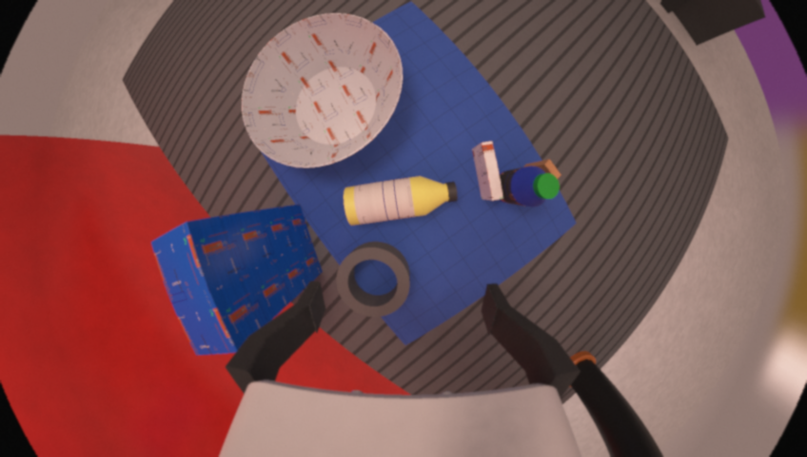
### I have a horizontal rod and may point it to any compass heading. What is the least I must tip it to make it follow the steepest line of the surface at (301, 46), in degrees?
Around 66 deg

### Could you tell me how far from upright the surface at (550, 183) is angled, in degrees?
Around 90 deg

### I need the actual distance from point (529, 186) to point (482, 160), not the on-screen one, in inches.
Around 4 inches

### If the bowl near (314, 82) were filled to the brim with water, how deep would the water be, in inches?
Around 4 inches

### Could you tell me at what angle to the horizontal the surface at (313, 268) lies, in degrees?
Around 90 deg

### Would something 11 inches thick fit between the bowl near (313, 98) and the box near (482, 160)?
No

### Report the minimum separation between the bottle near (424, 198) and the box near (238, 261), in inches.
Around 3 inches

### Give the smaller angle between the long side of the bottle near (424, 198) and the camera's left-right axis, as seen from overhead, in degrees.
Around 8 deg

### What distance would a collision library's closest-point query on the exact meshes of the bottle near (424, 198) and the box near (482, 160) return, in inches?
Around 2 inches

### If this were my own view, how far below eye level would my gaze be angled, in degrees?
Around 82 deg

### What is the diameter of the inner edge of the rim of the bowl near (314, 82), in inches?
Around 9 inches

